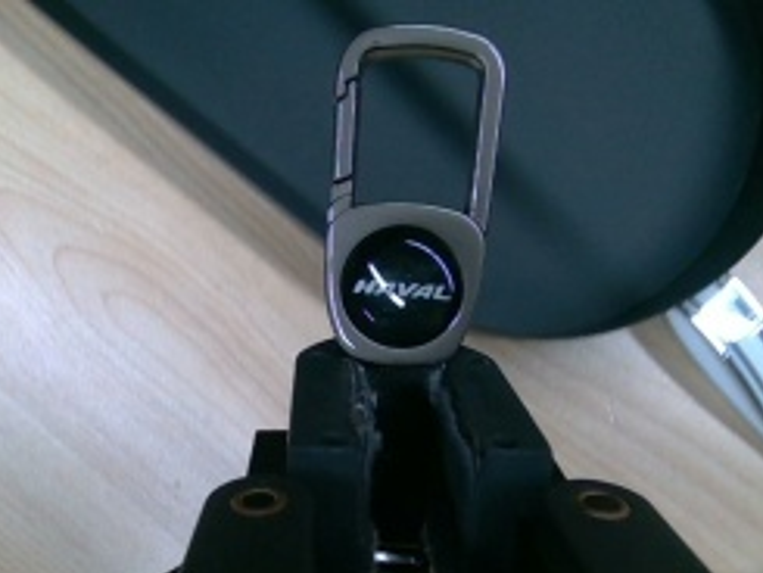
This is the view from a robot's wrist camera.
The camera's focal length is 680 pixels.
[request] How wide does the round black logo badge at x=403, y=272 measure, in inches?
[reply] Probably around 0.6 in.
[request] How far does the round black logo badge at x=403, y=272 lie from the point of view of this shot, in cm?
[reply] I'd say 9.0 cm.
